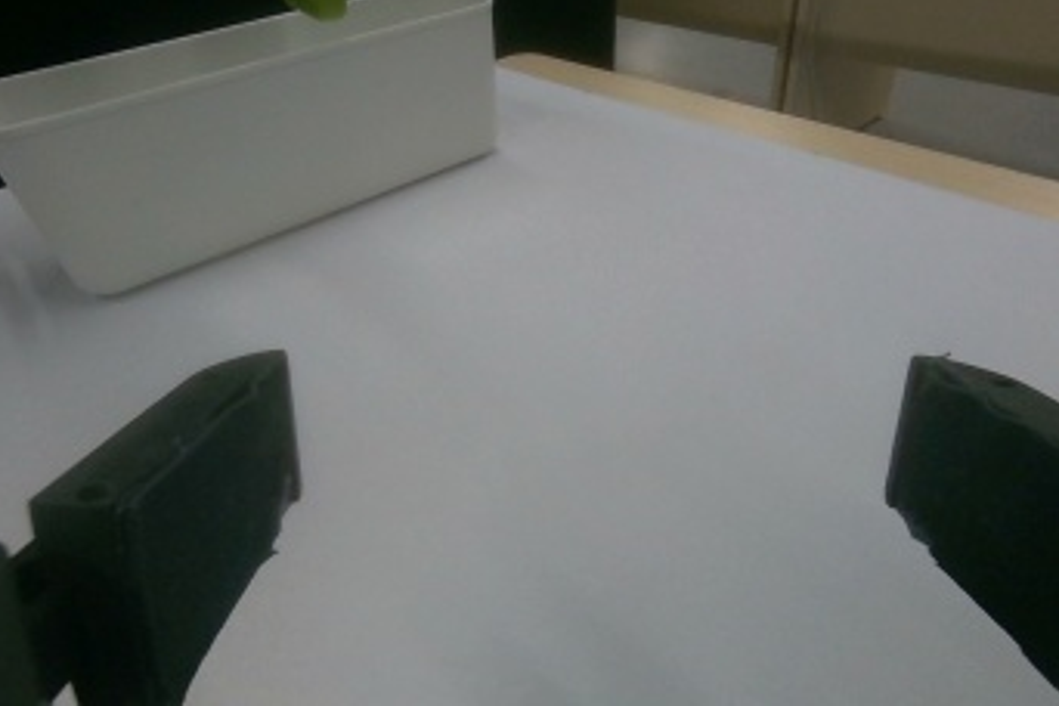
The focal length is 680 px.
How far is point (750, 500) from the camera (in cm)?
22.0
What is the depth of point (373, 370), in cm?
28.8
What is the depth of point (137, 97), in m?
0.308
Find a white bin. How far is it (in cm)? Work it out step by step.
Position in the image: (171, 147)
Opposite edges: (16, 195), (490, 86)
Span in the image = √((490 − 16)² + (195 − 86)²) = 486 px
Actual span ≈ 25.6 cm
Distance = focal length × actual span ÷ span in the image = 680 × 25.6 ÷ 486 = 35.8 cm
